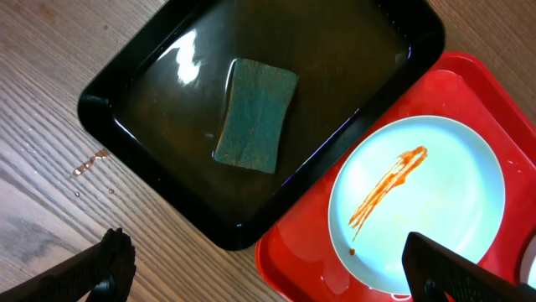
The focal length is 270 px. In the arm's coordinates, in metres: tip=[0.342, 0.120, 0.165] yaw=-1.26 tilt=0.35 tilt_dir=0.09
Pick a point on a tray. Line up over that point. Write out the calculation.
Tray: pixel (458, 92)
Where the gripper would land: (254, 172)
Error right in the image ~ 0.208 m
Error up in the image ~ 0.075 m
Image right, in the arm's axes = (cos(yaw), sin(yaw)) = (cos(-1.26), sin(-1.26)) = (0.306, -0.952)
Image up, in the arm's axes = (-sin(yaw), cos(yaw)) = (0.952, 0.306)
Move = error right * image right + error up * image up = 0.208 * (0.306, -0.952) + 0.075 * (0.952, 0.306) = (0.135, -0.175) m
Target = tip + move = (0.342, 0.120) + (0.135, -0.175) = (0.477, -0.055) m
Distance to move = sqrt(0.135**2 + (-0.175)**2) = 0.221 m
Already lined up (within 0.02 m)? 0.221 >= 0.02, so no
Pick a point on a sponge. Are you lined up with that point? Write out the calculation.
Sponge: pixel (263, 84)
Where the gripper would land: (254, 172)
Error right in the image ~ 0.007 m
Error up in the image ~ 0.074 m
Image right, in the arm's axes = (cos(yaw), sin(yaw)) = (cos(-1.26), sin(-1.26)) = (0.306, -0.952)
Image up, in the arm's axes = (-sin(yaw), cos(yaw)) = (0.952, 0.306)
Move = error right * image right + error up * image up = 0.007 * (0.306, -0.952) + 0.074 * (0.952, 0.306) = (0.073, 0.016) m
Target = tip + move = (0.342, 0.120) + (0.073, 0.016) = (0.415, 0.136) m
Distance to move = sqrt(0.073**2 + 0.016**2) = 0.075 m
Lined up (within 0.02 m)? 0.075 >= 0.02, so no
